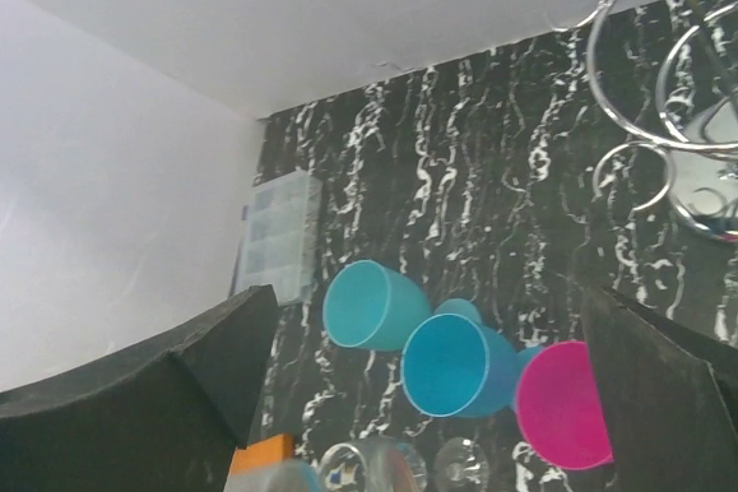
**Question:** Approach-axis distance from fingertips to the silver rack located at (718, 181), please.
**Answer:** Approx. 269 mm

**Question:** Is the pink cup inside 200 mm of the manipulator's finger tips?
**Answer:** No

**Question:** Left or right of the claw is the silver rack?
**Answer:** Right

